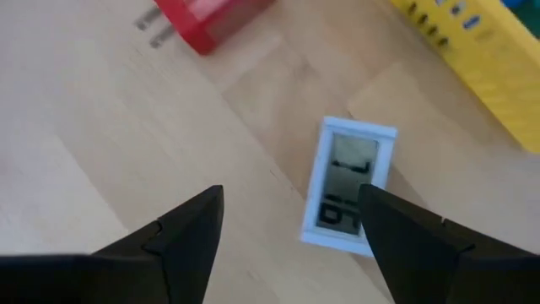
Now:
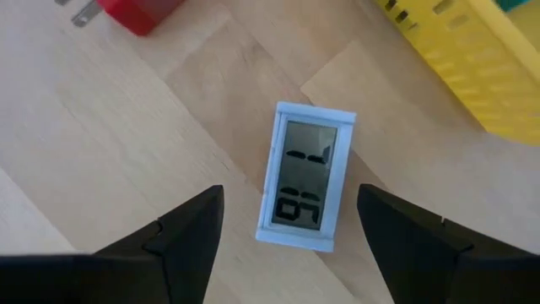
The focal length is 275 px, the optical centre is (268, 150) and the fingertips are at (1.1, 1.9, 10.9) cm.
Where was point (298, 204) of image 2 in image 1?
[340, 211]
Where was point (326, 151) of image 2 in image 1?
[368, 163]
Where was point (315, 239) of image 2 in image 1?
[353, 242]
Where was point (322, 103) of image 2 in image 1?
[365, 118]
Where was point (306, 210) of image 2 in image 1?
[348, 216]
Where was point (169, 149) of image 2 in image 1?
[222, 154]
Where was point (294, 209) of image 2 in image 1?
[337, 215]
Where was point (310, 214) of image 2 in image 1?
[350, 220]
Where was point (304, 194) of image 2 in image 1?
[347, 202]
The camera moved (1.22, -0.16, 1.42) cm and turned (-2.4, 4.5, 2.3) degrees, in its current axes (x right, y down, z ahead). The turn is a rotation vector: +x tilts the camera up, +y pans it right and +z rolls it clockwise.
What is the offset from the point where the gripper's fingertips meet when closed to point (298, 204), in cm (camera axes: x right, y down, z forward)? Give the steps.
Match in image 1: (340, 211)
Lens distortion: small
With the camera's turn undone = (340, 211) rotated by (2.4, -4.5, -2.3) degrees = (319, 196)
Disparity in x = 319 - 298 = 21 px
Pixels from centre = 319 - 268 = 51 px
Depth = (focal length * move right - pixels from centre * move ahead) / disparity = (275 * 1.22 - 51 * 1.42) / 21 = (335.5 - 72.42) / 21 = 263.08 / 21 = 12.5 cm
Right of the camera = (x - centre x) * depth / focal length = (298 - 268) * 12.5 / 275 = 1.4 cm
Down from the camera = (y - centre y) * depth / focal length = (204 - 150) * 12.5 / 275 = 2.5 cm
Offset = (right, down, depth) - fingertips = (1.4, 2.5, 12.5) - (1.1, 1.9, 10.9) = (0.3, 0.6, 1.6) cm
Between the fingers? maybe
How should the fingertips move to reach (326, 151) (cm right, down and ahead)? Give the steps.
Match in image 1: (368, 163)
Lens distortion: small
With the camera's turn undone = (368, 163) rotated by (2.4, -4.5, -2.3) degrees = (344, 148)
Disparity in x = 344 - 326 = 18 px
Pixels from centre = 344 - 268 = 76 px
Depth = (focal length * move right - pixels from centre * move ahead) / disparity = (275 * 1.22 - 76 * 1.42) / 18 = (335.5 - 107.92) / 18 = 227.58 / 18 = 12.6 cm
Right of the camera = (x - centre x) * depth / focal length = (326 - 268) * 12.6 / 275 = 2.7 cm
Down from the camera = (y - centre y) * depth / focal length = (151 - 150) * 12.6 / 275 = 0.0 cm
Offset = (right, down, depth) - fingertips = (2.7, 0.0, 12.6) - (1.1, 1.9, 10.9) = (1.6, -1.9, 1.7) cm
Between the fingers? no
